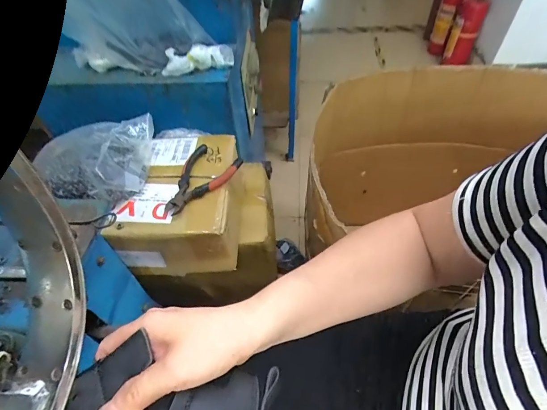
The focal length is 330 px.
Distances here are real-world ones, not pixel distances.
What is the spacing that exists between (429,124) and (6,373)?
1.21 meters

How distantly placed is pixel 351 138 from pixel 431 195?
384 millimetres

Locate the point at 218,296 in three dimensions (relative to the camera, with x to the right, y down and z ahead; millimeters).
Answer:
(-127, 211, 770)

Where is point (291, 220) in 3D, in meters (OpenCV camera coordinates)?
(0.071, 0.063, 1.331)

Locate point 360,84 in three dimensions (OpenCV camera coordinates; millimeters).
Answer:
(222, -306, 846)

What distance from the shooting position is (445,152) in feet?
3.52

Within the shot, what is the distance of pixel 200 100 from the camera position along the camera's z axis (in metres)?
0.67

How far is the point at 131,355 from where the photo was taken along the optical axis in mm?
240

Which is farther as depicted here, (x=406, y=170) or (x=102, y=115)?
(x=406, y=170)

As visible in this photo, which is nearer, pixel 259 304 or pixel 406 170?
pixel 259 304

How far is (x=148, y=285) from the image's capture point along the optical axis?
73.5 cm

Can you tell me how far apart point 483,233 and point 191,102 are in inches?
22.88

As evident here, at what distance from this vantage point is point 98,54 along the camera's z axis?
0.64m

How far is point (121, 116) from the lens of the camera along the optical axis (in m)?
0.68

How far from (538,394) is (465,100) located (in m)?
1.07

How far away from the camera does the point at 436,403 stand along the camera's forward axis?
343 mm

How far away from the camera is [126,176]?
1.698 feet

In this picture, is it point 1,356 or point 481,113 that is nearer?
point 1,356

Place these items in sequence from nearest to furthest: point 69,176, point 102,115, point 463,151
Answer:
1. point 69,176
2. point 102,115
3. point 463,151

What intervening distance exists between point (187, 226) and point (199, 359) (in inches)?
11.88

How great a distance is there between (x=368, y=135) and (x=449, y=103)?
0.864ft

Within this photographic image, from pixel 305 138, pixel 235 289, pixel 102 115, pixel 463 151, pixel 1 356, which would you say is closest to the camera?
pixel 1 356

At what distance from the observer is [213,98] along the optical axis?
669 mm
